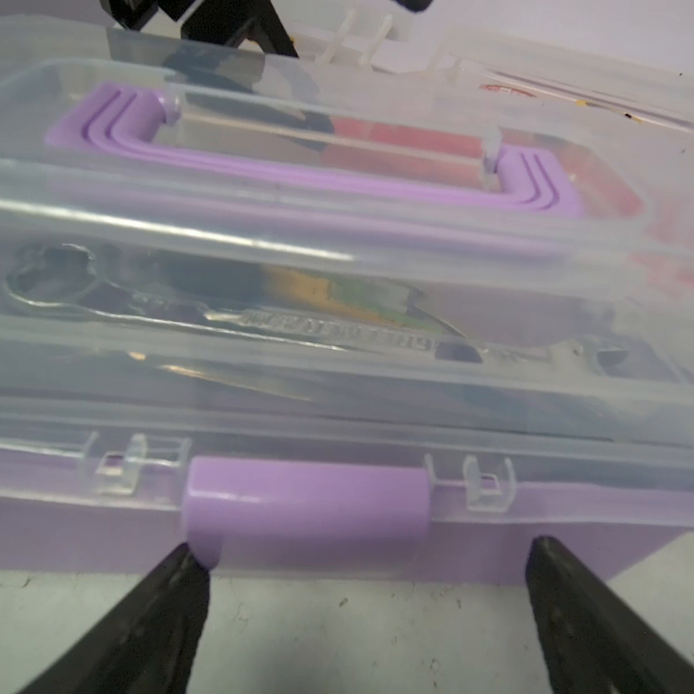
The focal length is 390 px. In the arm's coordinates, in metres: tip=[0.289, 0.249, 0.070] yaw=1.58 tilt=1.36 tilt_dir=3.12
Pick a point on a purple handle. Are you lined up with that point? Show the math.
Purple handle: at (113, 124)
Going straight down, the gripper lands at: (367, 564)
Gap right in the picture ≈ -0.071 m
Gap up in the picture ≈ 0.059 m
Picture right, in the arm's axes = (cos(yaw), sin(yaw)) = (cos(1.58), sin(1.58)) = (-0.009, 1.000)
Picture up, in the arm's axes = (-sin(yaw), cos(yaw)) = (-1.000, -0.009)
Move = gap right · picture right + gap up · picture up = -0.071 · (-0.009, 1.000) + 0.059 · (-1.000, -0.009) = (-0.058, -0.072) m
Target = tip + move = (0.289, 0.249) + (-0.058, -0.072) = (0.231, 0.177) m
Distance to move = √((-0.058)² + (-0.072)²) = 0.092 m
Lined up (within 0.02 m)? 0.092 ≥ 0.02, so no
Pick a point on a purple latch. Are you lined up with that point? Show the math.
Purple latch: at (283, 516)
Going straight down, the gripper lands at: (367, 564)
Gap right in the picture ≈ -0.020 m
Gap up in the picture ≈ -0.004 m
Picture right, in the arm's axes = (cos(yaw), sin(yaw)) = (cos(1.58), sin(1.58)) = (-0.009, 1.000)
Picture up, in the arm's axes = (-sin(yaw), cos(yaw)) = (-1.000, -0.009)
Move = gap right · picture right + gap up · picture up = -0.020 · (-0.009, 1.000) + (-0.004) · (-1.000, -0.009) = (0.004, -0.020) m
Target = tip + move = (0.289, 0.249) + (0.004, -0.020) = (0.293, 0.229) m
Distance to move = √(0.004² + (-0.020)²) = 0.02040 m
Lined up (within 0.02 m)? 0.02040 ≥ 0.02, so no
